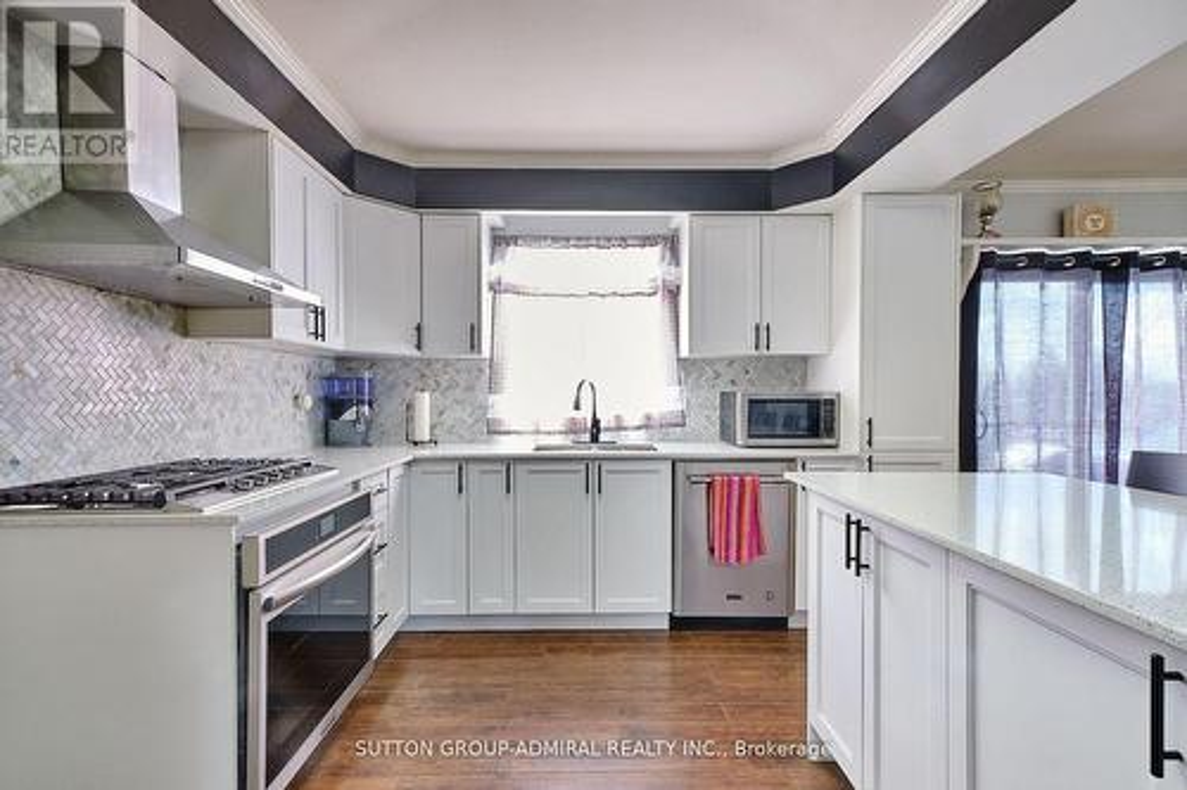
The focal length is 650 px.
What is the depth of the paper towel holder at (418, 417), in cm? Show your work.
Endpoints: (417, 390), (421, 445)
True span ≈ 31.6 cm
Span in the image = √((421 − 417)² + (445 − 390)²) = 55 px
Depth = focal length × true span / span in the image = 650 × 31.6 / 55 = 373.5 cm
